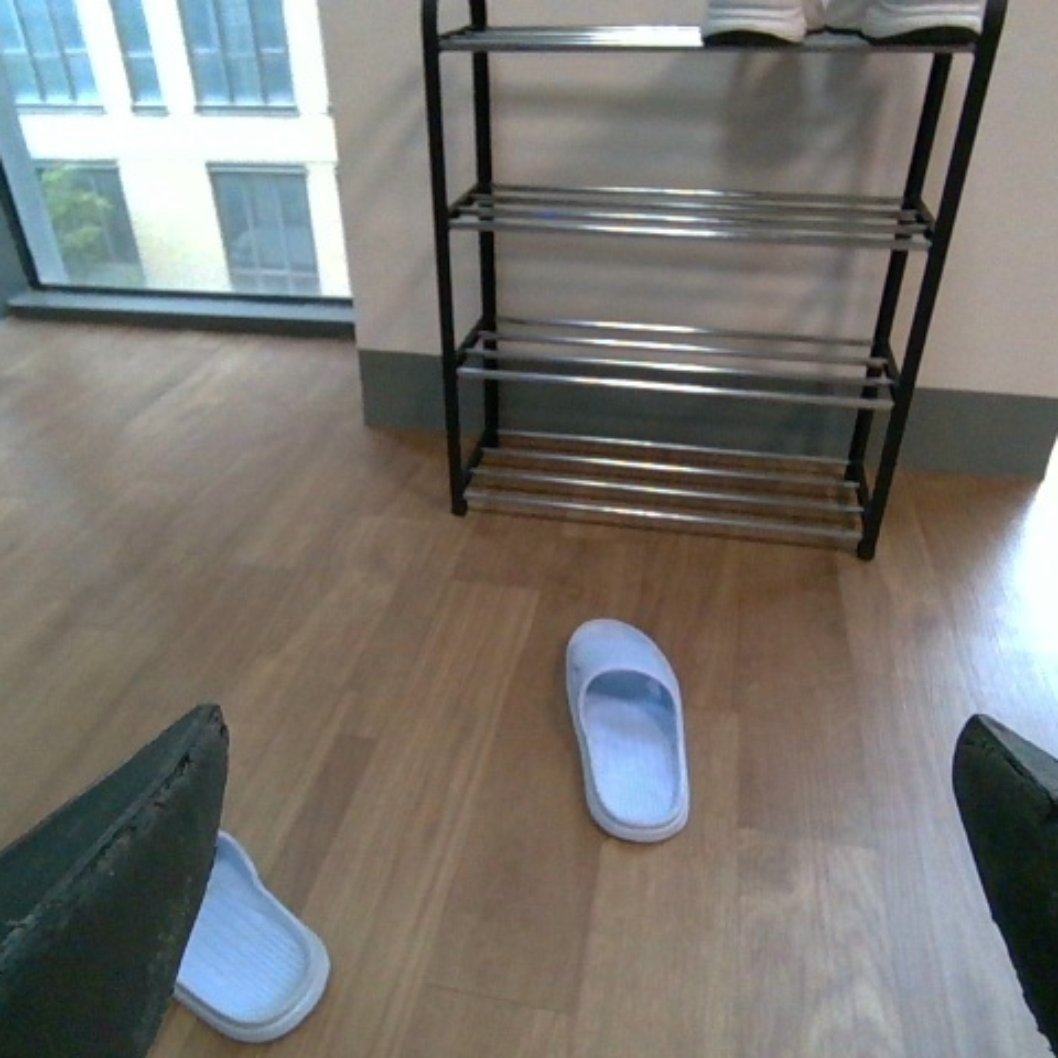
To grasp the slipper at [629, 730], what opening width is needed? about 101 millimeters
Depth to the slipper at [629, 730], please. about 805 millimeters
